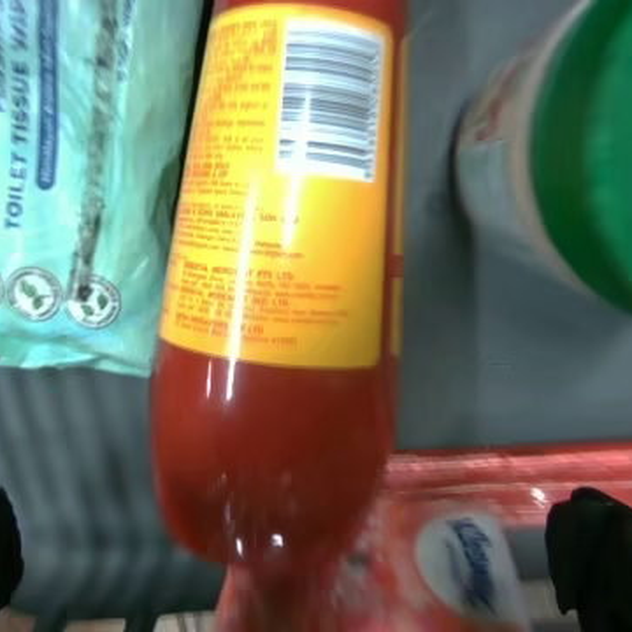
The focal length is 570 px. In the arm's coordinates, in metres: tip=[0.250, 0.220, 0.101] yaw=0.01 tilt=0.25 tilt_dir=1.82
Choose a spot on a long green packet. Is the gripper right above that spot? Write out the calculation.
Long green packet: at (43, 81)
Going straight down, the gripper lands at: (295, 460)
Offset right in the picture: about -0.062 m
Offset up in the picture: about 0.080 m
Picture right, in the arm's axes = (cos(yaw), sin(yaw)) = (cos(0.01), sin(0.01)) = (1.000, 0.010)
Picture up, in the arm's axes = (-sin(yaw), cos(yaw)) = (-0.010, 1.000)
Move = offset right * picture right + offset up * picture up = -0.062 * (1.000, 0.010) + 0.080 * (-0.010, 1.000) = (-0.063, 0.079) m
Goal = tip + move = (0.250, 0.220) + (-0.063, 0.079) = (0.187, 0.299) m
Distance to move = sqrt((-0.063)^2 + 0.079^2) = 0.101 m
Lined up (within 0.02 m)? 0.101 >= 0.02, so no
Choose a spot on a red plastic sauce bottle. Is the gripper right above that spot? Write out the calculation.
Red plastic sauce bottle: at (274, 385)
Going straight down, the gripper lands at: (295, 460)
Offset right in the picture: about -0.004 m
Offset up in the picture: about 0.016 m
Picture right, in the arm's axes = (cos(yaw), sin(yaw)) = (cos(0.01), sin(0.01)) = (1.000, 0.010)
Picture up, in the arm's axes = (-sin(yaw), cos(yaw)) = (-0.010, 1.000)
Move = offset right * picture right + offset up * picture up = -0.004 * (1.000, 0.010) + 0.016 * (-0.010, 1.000) = (-0.004, 0.016) m
Goal = tip + move = (0.250, 0.220) + (-0.004, 0.016) = (0.246, 0.236) m
Distance to move = sqrt((-0.004)^2 + 0.016^2) = 0.016 m
Lined up (within 0.02 m)? 0.016 < 0.02, so yes
